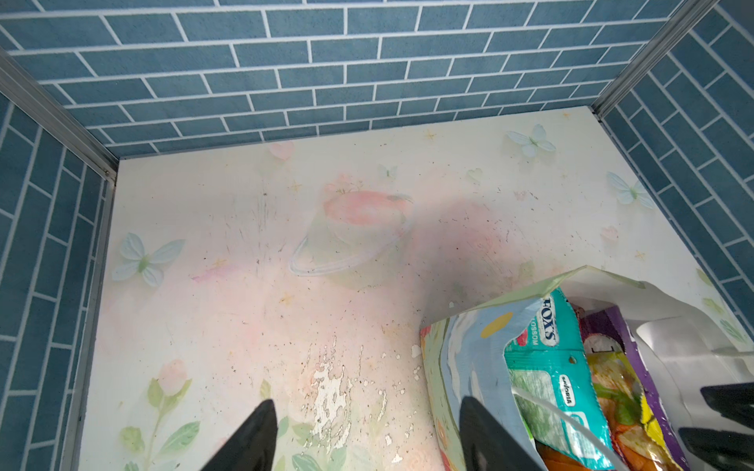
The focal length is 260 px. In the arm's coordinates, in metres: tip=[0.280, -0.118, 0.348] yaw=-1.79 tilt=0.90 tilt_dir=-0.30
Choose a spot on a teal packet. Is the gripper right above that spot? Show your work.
Teal packet: pixel (546, 358)
Where the gripper would land: (345, 387)
Gap right in the image ≈ 0.164 m
Gap up in the image ≈ 0.022 m
Image right, in the arm's axes = (cos(yaw), sin(yaw)) = (cos(-1.79), sin(-1.79)) = (-0.217, -0.976)
Image up, in the arm's axes = (-sin(yaw), cos(yaw)) = (0.976, -0.217)
Move = gap right * image right + gap up * image up = 0.164 * (-0.217, -0.976) + 0.022 * (0.976, -0.217) = (-0.014, -0.165) m
Goal = tip + move = (0.280, -0.118) + (-0.014, -0.165) = (0.266, -0.283) m
Distance to move = sqrt((-0.014)^2 + (-0.165)^2) = 0.166 m
Lined up (within 0.02 m)? 0.166 >= 0.02, so no
